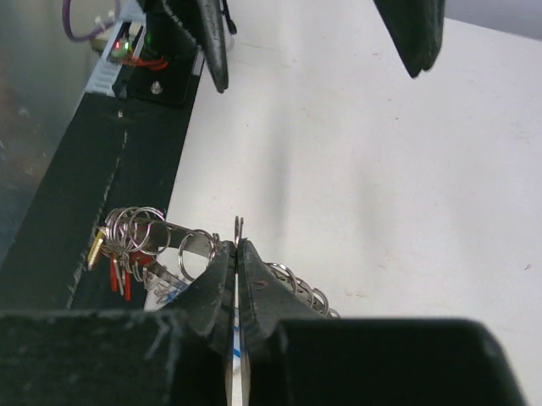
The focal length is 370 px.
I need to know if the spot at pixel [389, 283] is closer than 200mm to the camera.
No
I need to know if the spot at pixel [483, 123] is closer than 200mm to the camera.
No
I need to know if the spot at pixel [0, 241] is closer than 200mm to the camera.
No
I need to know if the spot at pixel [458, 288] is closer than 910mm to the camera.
Yes
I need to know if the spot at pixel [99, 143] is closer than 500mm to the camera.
Yes
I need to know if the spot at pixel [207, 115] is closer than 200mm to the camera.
No
